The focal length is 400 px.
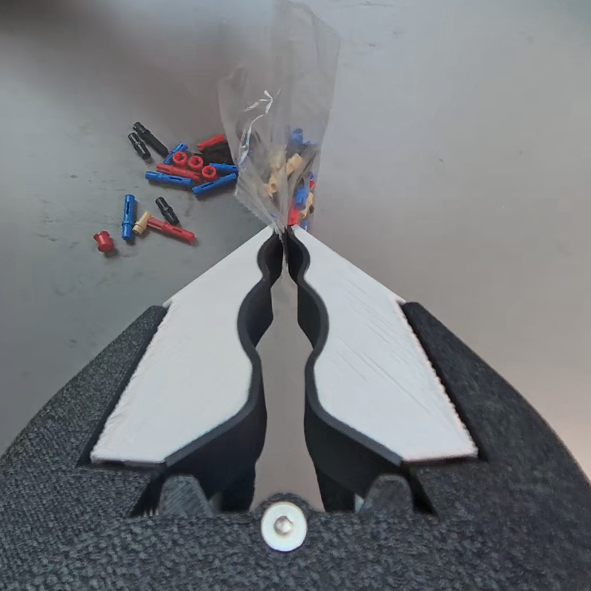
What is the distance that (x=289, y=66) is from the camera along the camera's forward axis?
0.115m

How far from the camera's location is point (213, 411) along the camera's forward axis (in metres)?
0.072

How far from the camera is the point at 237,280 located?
0.104 metres

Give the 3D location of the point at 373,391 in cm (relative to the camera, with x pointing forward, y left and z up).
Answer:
(7.6, -1.4, -1.7)

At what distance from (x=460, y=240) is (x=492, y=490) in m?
0.171

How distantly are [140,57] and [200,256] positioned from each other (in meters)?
0.135

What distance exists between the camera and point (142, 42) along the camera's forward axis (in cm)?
23.3

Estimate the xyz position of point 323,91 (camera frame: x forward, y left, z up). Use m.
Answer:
(0.143, -0.010, 0.076)

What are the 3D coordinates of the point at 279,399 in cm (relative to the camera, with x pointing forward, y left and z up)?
(18.4, 0.8, -4.6)

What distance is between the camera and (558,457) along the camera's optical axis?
67 millimetres

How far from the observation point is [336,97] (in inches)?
9.14

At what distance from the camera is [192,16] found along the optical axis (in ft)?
0.793

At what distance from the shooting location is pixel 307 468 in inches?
6.96

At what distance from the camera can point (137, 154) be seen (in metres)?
0.212

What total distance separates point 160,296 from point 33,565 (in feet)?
0.481
